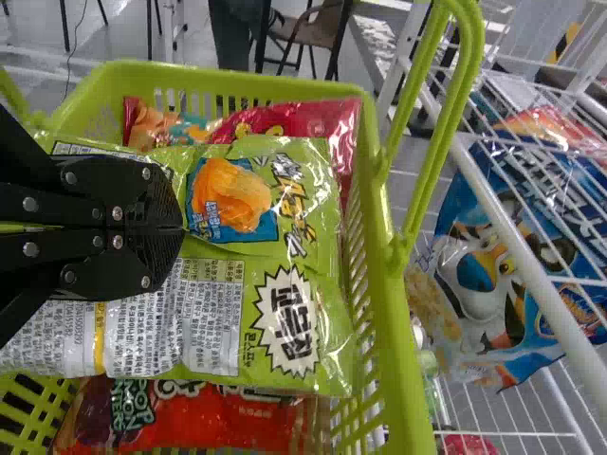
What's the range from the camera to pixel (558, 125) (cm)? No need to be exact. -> 44 centimetres.
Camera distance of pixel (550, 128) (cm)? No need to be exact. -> 44 centimetres.
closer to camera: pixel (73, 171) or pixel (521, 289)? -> Pixel (73, 171).
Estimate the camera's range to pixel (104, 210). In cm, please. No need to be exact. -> 12 centimetres.
